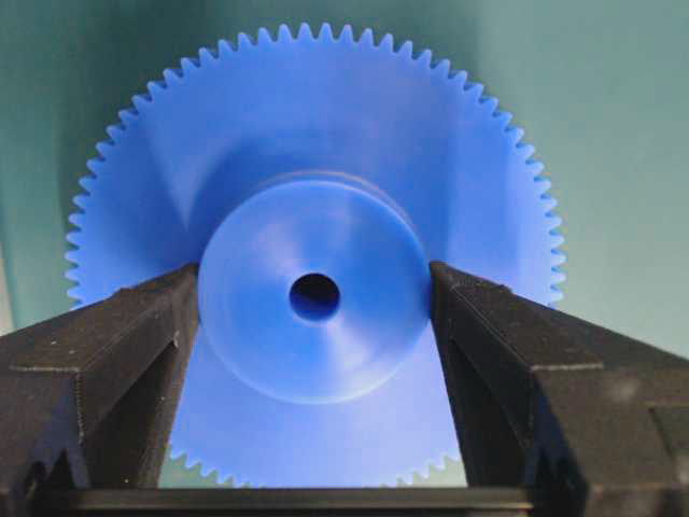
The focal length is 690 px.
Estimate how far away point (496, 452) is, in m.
0.126
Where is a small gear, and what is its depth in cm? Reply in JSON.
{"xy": [324, 152], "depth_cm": 16.2}
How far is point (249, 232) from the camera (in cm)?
15.3
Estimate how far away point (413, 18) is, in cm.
16.8
